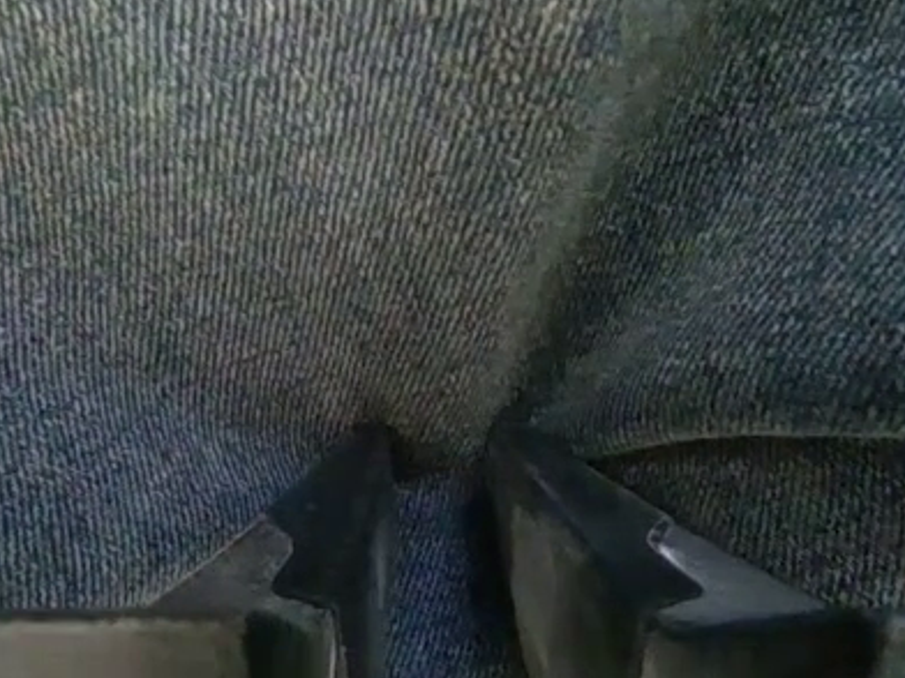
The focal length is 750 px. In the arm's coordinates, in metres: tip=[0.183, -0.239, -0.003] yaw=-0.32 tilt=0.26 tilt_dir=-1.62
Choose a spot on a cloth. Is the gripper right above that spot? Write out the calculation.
Cloth: at (135, 192)
Going straight down, the gripper lands at: (436, 454)
Offset right in the image: about -0.039 m
Offset up in the image: about 0.039 m
Image right, in the arm's axes = (cos(yaw), sin(yaw)) = (cos(-0.32), sin(-0.32)) = (0.949, -0.315)
Image up, in the arm's axes = (-sin(yaw), cos(yaw)) = (0.315, 0.949)
Move = offset right * image right + offset up * image up = -0.039 * (0.949, -0.315) + 0.039 * (0.315, 0.949) = (-0.025, 0.049) m
New position = tip + move = (0.183, -0.239) + (-0.025, 0.049) = (0.158, -0.190) m
Length of the move = sqrt((-0.025)^2 + 0.049^2) = 0.055 m
Lined up (within 0.02 m)? 0.055 >= 0.02, so no
